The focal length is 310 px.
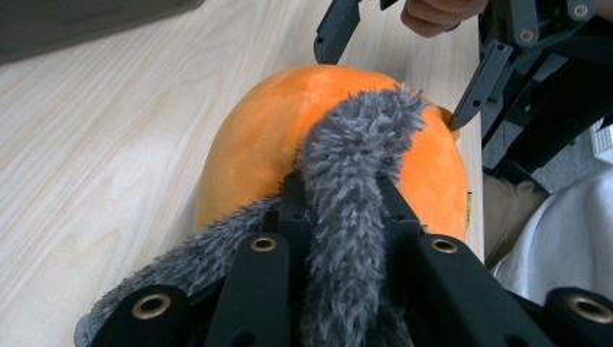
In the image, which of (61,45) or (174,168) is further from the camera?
(61,45)

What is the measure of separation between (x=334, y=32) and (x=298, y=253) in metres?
0.124

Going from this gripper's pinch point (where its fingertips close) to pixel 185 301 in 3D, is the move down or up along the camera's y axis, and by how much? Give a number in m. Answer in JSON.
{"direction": "down", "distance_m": 0.016}

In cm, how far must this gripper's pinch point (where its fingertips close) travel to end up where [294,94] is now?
3.9

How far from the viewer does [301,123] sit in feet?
0.348

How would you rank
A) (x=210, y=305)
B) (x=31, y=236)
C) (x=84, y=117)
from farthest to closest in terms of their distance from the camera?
(x=84, y=117) → (x=31, y=236) → (x=210, y=305)

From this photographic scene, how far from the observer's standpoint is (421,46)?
12.53 inches

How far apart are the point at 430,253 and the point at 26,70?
29.4 centimetres

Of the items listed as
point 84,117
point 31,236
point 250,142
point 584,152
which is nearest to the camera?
point 250,142

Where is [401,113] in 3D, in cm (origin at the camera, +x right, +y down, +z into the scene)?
(3.0, -1.9, 10.0)

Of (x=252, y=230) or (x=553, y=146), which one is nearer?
(x=252, y=230)

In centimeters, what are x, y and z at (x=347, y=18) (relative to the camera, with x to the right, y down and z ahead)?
(2.2, -8.2, 16.4)

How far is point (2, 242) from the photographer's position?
17.3 cm

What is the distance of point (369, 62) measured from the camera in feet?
0.965

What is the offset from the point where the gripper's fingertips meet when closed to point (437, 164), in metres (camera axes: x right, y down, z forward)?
(0.040, -0.011, 0.005)

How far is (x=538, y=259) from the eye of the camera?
301 mm

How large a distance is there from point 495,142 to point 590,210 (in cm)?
99.6

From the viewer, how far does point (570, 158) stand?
119.8cm

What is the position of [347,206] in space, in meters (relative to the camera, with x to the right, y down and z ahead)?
(0.010, 0.008, 0.075)

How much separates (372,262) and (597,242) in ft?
1.022

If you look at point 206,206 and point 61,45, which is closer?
point 206,206

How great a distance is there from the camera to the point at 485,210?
354mm

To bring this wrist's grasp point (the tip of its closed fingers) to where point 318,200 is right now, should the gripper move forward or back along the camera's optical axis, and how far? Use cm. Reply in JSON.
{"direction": "back", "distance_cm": 3.4}

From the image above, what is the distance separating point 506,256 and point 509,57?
0.259 m

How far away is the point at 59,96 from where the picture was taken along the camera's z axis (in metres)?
0.221

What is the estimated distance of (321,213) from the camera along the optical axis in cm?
7.7

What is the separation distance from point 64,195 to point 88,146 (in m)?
0.036
